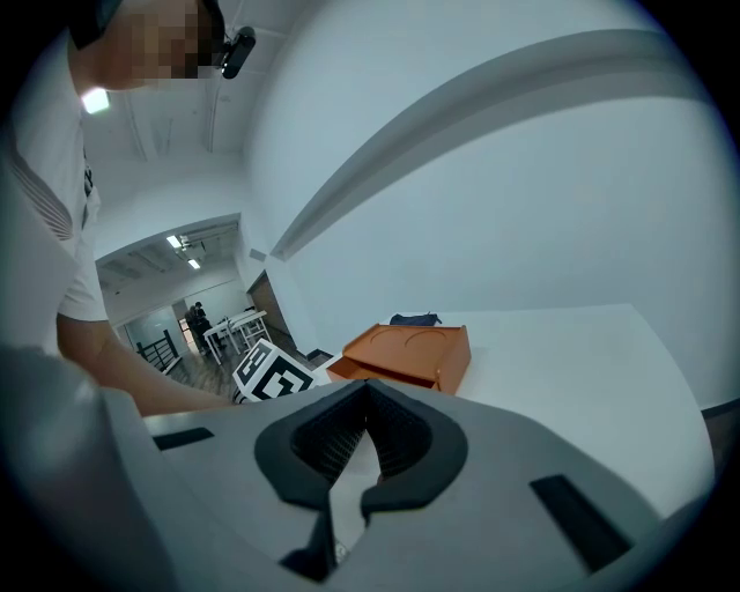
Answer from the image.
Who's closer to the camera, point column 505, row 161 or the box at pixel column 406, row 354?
The box at pixel column 406, row 354.

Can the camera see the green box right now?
No.

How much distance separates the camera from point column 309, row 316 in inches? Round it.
86 inches.

